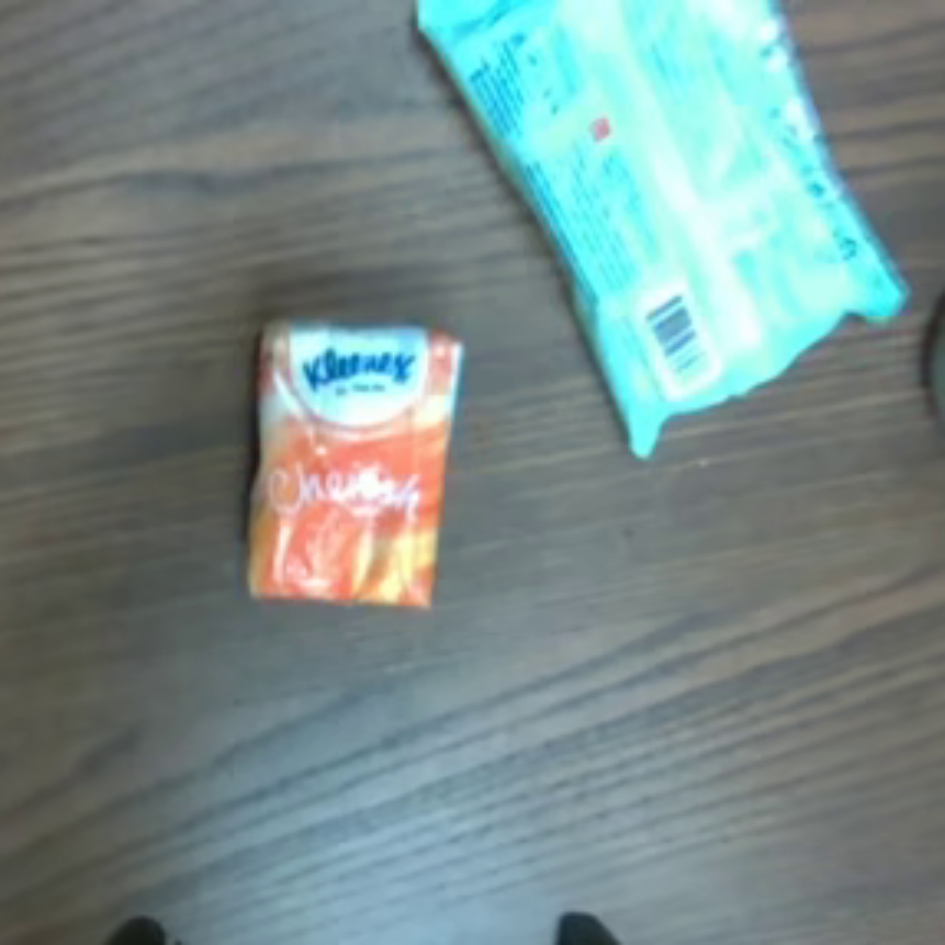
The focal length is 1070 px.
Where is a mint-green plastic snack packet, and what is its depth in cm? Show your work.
Location: (637, 97)
Edge pixels: (545, 223), (804, 93)
Size in the image = sqrt((804 - 545)^2 + (223 - 93)^2) = 290 px
Actual size ≈ 6.8 cm
Depth = focal length * actual size / size in the image = 1070 * 6.8 / 290 = 25.1 cm
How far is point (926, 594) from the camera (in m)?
0.328
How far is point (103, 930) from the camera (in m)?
0.360
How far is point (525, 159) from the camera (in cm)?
26.9
